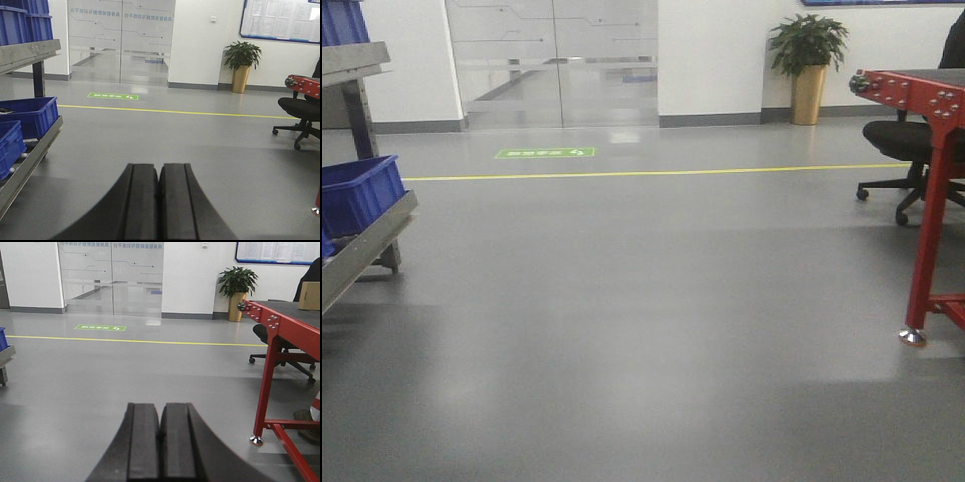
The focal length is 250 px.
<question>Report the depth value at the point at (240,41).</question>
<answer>467 centimetres</answer>
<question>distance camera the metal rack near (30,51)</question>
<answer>111 centimetres</answer>
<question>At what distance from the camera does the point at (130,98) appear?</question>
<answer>364 centimetres</answer>
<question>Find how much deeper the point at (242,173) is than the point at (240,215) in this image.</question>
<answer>45 centimetres</answer>
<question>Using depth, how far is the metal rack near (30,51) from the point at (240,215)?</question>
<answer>144 centimetres</answer>
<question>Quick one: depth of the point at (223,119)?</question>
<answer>304 centimetres</answer>
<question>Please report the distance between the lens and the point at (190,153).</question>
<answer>216 centimetres</answer>
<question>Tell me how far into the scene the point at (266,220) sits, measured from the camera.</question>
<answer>145 centimetres</answer>
